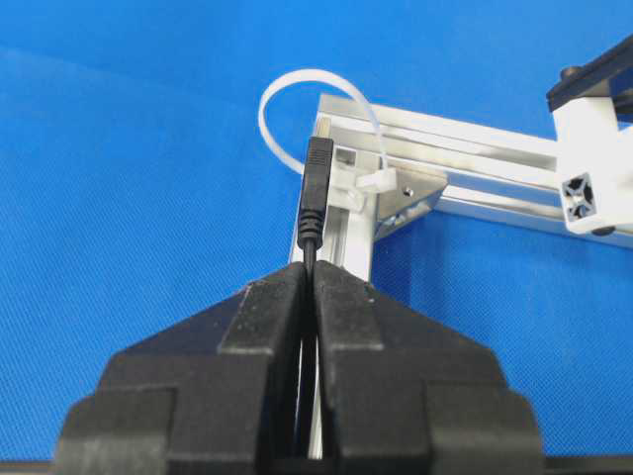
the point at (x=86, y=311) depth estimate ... 243 mm
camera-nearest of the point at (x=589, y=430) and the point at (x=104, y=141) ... the point at (x=589, y=430)
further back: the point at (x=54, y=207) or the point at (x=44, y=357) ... the point at (x=54, y=207)
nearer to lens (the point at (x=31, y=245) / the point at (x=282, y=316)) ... the point at (x=282, y=316)
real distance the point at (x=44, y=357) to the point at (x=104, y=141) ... 105 mm
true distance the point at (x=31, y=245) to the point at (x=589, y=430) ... 228 mm
